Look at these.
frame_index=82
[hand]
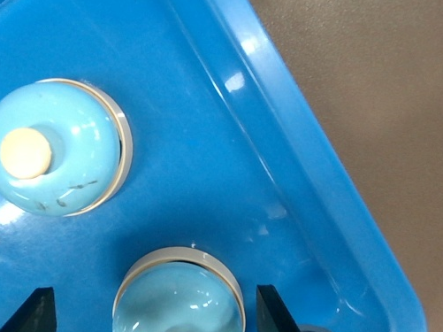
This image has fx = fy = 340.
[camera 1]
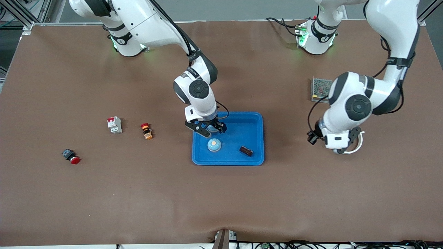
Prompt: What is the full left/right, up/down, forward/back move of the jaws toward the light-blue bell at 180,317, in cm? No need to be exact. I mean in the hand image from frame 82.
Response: 1cm right, 0cm down, 2cm back

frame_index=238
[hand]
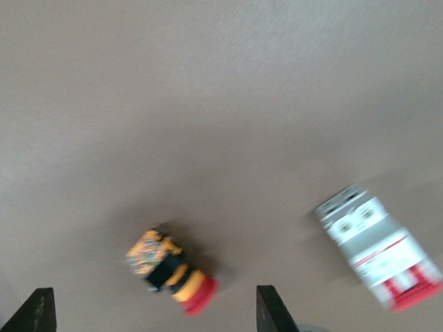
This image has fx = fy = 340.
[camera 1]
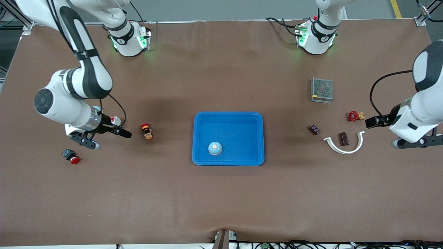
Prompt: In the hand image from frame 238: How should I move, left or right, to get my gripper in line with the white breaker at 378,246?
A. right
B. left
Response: A. right

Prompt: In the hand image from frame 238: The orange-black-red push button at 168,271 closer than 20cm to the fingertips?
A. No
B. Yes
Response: B. Yes

